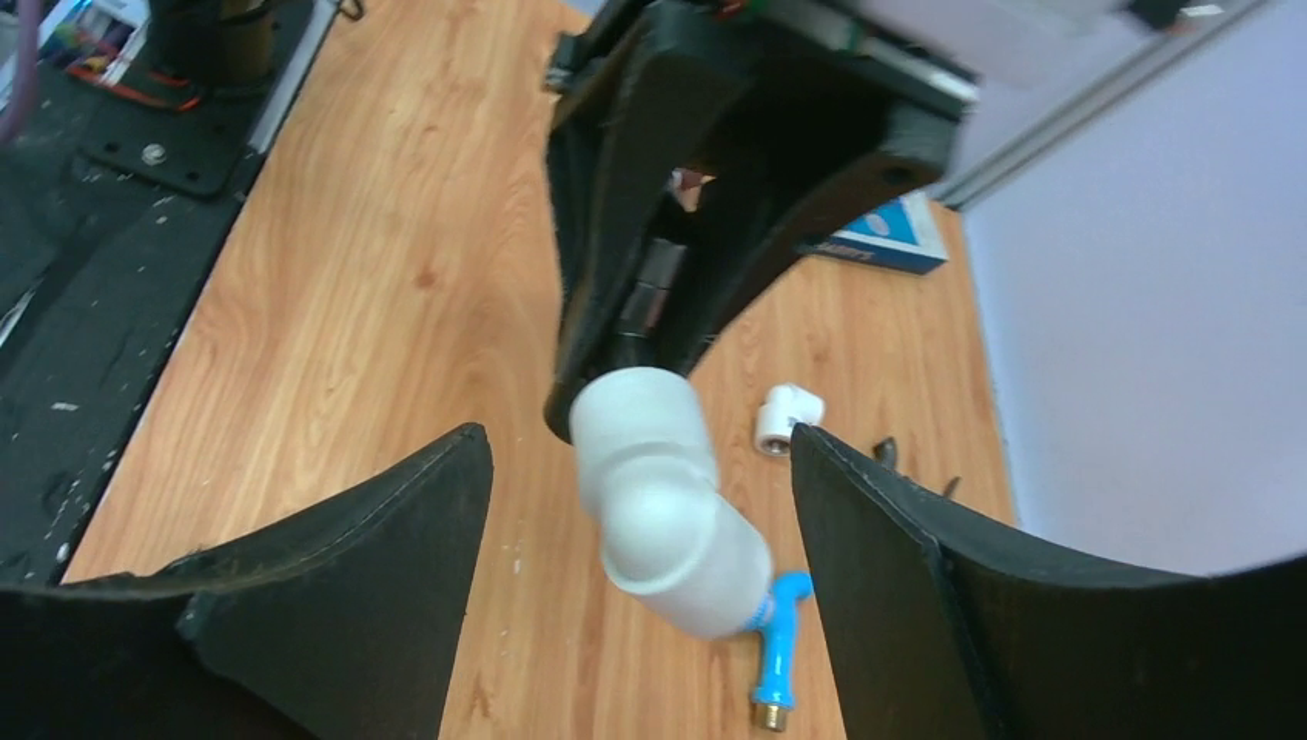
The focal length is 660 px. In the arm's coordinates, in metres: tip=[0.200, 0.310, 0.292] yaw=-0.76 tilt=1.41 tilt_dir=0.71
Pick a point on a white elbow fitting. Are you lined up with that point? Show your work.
White elbow fitting: pixel (688, 555)
Where the gripper would land, going straight down: (591, 465)
Offset right in the image ≈ 0.019 m
Offset up in the image ≈ -0.022 m
Image right, in the arm's axes = (cos(yaw), sin(yaw)) = (cos(-0.76), sin(-0.76)) = (0.725, -0.689)
Image up, in the arm's axes = (-sin(yaw), cos(yaw)) = (0.689, 0.725)
Move = offset right × image right + offset up × image up = 0.019 × (0.725, -0.689) + (-0.022) × (0.689, 0.725) = (-0.001, -0.029) m
Goal = tip + move = (0.200, 0.310) + (-0.001, -0.029) = (0.199, 0.281) m
Length of the move = √((-0.001)² + (-0.029)²) = 0.029 m
Lined up (within 0.02 m)? 0.029 ≥ 0.02, so no
